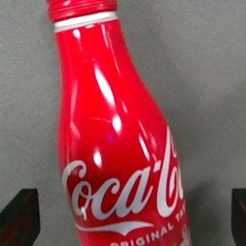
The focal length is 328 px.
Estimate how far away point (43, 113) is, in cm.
16.8
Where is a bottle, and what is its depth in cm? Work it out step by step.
Position in the image: (123, 184)
Opposite edges: (57, 143), (166, 122)
Span in the image = √((166 − 57)² + (143 − 122)²) = 111 px
Physical span ≈ 4.5 cm
Depth = focal length × physical span ÷ span in the image = 328 × 4.5 ÷ 111 = 13.3 cm
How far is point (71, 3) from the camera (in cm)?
12.2
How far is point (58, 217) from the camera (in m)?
0.178
